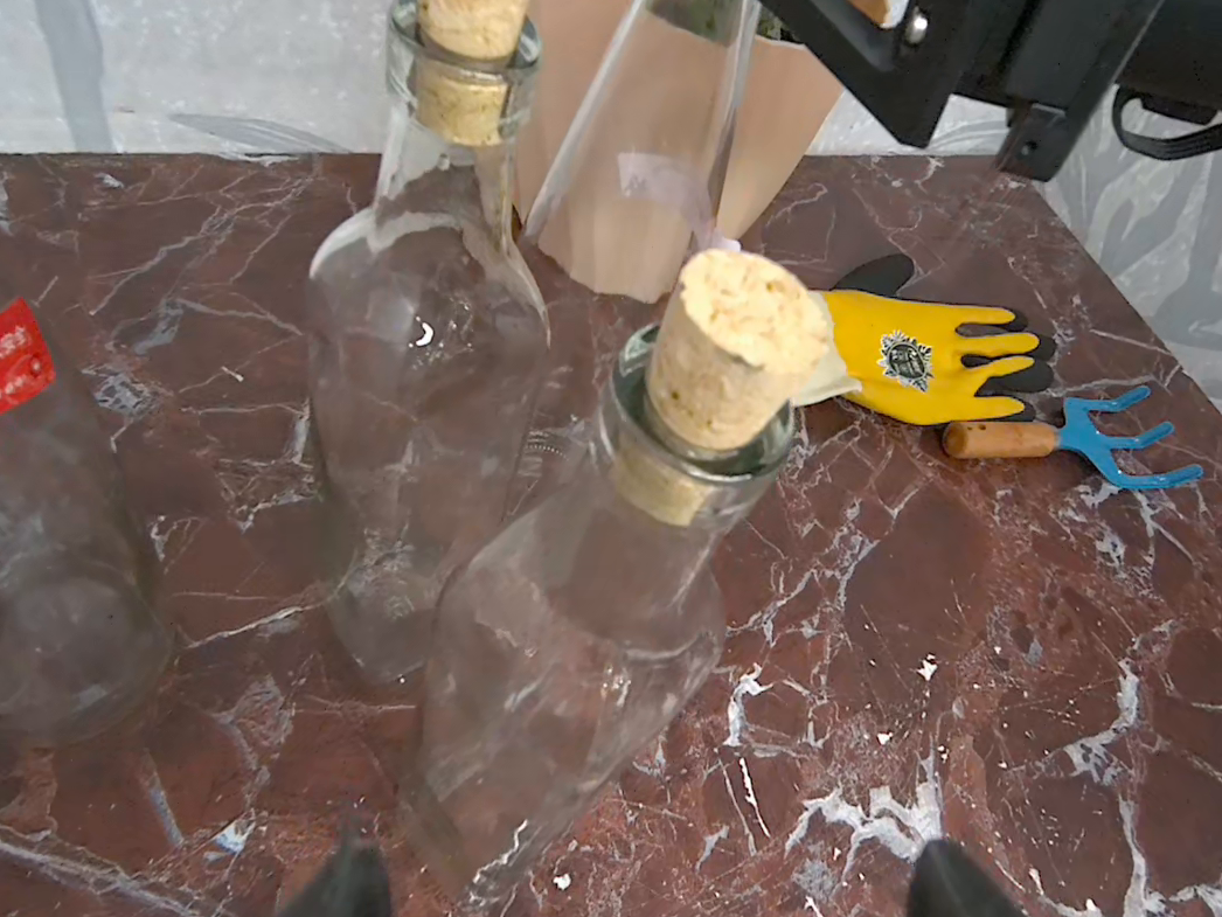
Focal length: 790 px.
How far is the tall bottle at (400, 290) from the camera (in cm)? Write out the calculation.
Physical span ~ 5.6 cm
Edge pixels: (308, 292), (536, 288)
Span in the image = sqrt((536 - 308)**2 + (292 - 288)**2) = 228 px
Distance = focal length * physical span / span in the image = 790 * 5.6 / 228 = 19.4 cm
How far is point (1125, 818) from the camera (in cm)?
40.8
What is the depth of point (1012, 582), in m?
0.47
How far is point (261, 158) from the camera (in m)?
0.47
